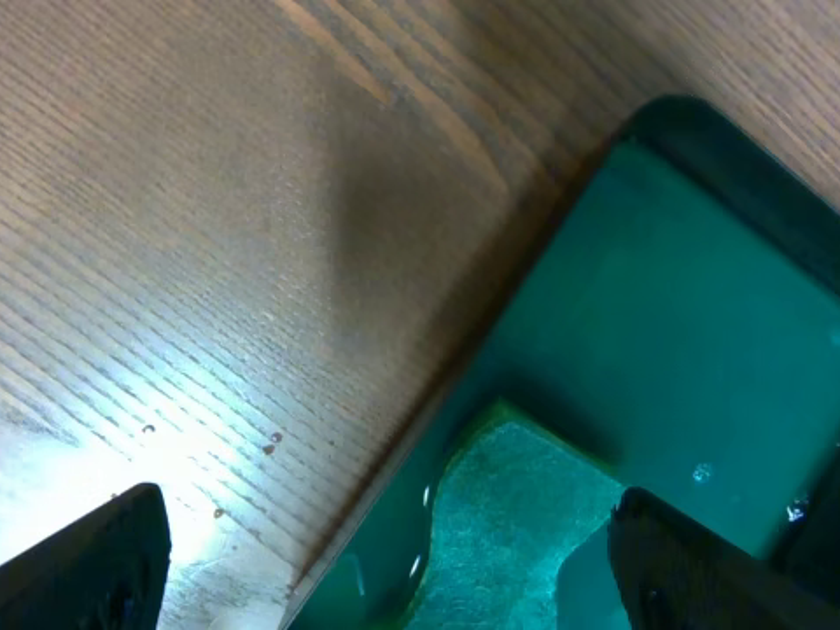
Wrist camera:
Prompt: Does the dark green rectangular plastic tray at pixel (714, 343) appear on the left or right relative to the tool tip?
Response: right

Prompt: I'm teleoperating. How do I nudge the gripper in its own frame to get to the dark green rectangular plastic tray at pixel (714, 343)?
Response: right 5.7 inches, down 2.0 inches, forward 5.9 inches

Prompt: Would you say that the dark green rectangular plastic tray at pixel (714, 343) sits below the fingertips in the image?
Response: no

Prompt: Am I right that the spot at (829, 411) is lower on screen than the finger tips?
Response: no

